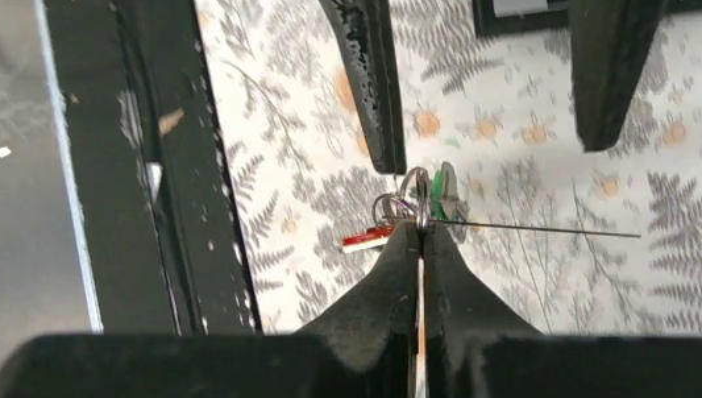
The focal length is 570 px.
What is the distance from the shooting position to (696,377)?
3.0 centimetres

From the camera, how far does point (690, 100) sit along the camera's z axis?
0.366 meters

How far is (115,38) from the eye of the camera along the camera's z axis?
1.535 ft

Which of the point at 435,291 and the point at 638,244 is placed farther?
the point at 638,244

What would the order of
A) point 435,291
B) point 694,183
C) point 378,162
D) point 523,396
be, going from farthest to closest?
point 694,183 → point 378,162 → point 435,291 → point 523,396

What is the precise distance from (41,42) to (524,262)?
418 millimetres

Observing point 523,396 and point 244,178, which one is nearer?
point 523,396

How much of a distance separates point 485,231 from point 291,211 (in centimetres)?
14.4

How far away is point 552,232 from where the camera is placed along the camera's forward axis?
0.390 m

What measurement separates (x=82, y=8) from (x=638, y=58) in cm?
47.4

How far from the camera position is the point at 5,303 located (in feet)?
1.610

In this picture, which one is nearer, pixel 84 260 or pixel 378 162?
pixel 378 162

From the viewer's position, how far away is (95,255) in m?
0.471

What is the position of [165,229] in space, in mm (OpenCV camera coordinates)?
(-140, 23, 458)

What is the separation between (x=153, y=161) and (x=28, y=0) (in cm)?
17.4

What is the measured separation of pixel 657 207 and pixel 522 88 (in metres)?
0.126

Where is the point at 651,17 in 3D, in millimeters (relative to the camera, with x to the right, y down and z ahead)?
(57, -34, 99)

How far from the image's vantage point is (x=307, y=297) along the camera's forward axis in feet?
1.421

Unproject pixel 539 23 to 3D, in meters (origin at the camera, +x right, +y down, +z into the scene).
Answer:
(0.130, -0.121, 0.374)

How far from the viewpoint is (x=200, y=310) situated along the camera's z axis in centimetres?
45.2

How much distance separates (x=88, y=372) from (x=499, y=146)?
386mm

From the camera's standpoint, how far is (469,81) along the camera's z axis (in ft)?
1.323

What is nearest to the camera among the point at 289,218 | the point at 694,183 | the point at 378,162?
the point at 378,162
